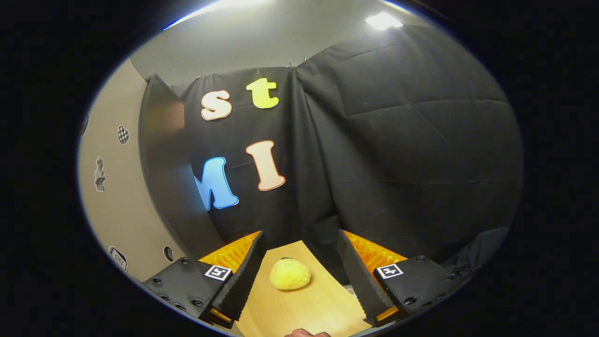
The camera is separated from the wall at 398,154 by 50.2 centimetres.
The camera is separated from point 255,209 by 77.5 centimetres.
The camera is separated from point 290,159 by 85.1 centimetres.
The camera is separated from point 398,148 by 49.5 centimetres.
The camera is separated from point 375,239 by 62.4 centimetres.
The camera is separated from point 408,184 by 49.6 centimetres.
